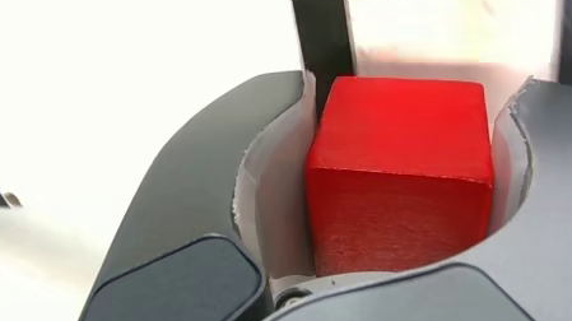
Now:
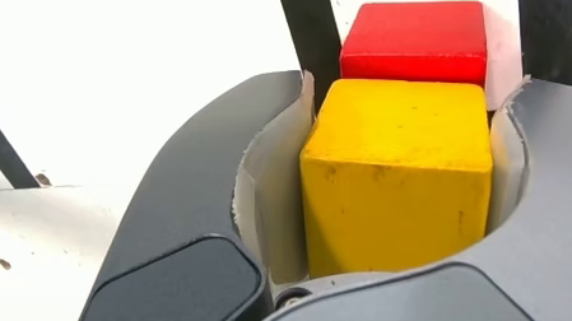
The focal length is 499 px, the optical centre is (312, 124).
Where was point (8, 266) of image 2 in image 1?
out of view
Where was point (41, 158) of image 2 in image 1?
[10, 177]
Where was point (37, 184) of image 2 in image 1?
[5, 203]
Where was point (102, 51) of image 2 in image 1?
[93, 74]
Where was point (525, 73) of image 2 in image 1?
hidden
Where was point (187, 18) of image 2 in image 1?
[192, 50]
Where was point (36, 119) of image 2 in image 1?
[11, 137]
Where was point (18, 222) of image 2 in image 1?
out of view
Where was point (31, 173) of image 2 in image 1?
out of view
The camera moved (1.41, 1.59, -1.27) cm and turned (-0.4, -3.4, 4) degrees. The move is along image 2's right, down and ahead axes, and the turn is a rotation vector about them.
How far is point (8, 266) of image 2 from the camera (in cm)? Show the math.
Match in image 1: out of view, so can't triangulate
Depth by eye: about 33.0 cm
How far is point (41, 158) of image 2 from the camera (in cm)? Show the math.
Match in image 1: (10, 177)
Lens distortion: small
Without the rotation = (10, 177) rotated by (0.4, 3.4, -4) degrees = (53, 191)
Parallax in y = 191 - 158 = 33 px
Pixels from centre = 191 - 124 = 67 px
Depth = (focal length * move down - pixels from centre * move ahead) / parallax = (499 * 1.59 - 67 * (-1.27)) / 33 = (793.41 - (-85.09)) / 33 = 878.5 / 33 = 26.6 cm
